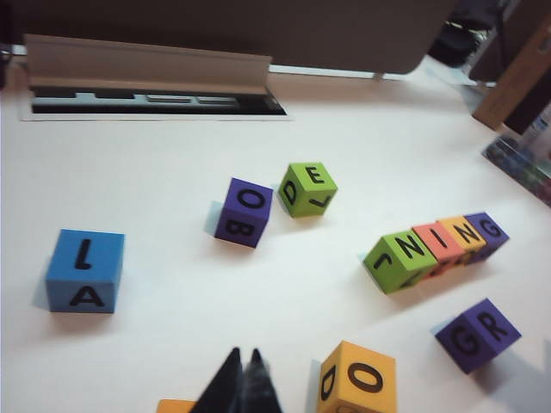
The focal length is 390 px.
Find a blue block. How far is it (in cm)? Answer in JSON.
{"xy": [83, 277], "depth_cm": 30.8}
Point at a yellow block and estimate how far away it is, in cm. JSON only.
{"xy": [358, 374], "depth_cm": 32.2}
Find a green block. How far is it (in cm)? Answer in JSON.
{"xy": [306, 191], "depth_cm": 47.3}
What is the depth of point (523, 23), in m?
0.940
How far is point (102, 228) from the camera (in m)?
0.405
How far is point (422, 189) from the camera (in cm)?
64.7
